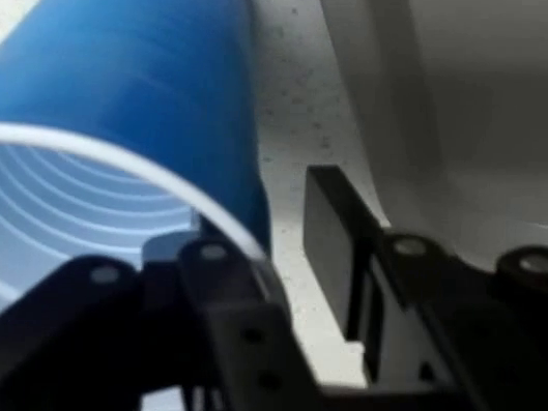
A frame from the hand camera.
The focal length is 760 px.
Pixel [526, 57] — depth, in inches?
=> 8.9 in
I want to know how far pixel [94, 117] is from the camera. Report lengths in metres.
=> 0.123 m
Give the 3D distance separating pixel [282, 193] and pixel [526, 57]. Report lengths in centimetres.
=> 9.4 cm
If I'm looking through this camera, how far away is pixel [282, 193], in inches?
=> 11.1 in
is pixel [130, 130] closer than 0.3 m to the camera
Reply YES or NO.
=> YES
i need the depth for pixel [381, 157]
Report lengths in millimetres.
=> 240 mm
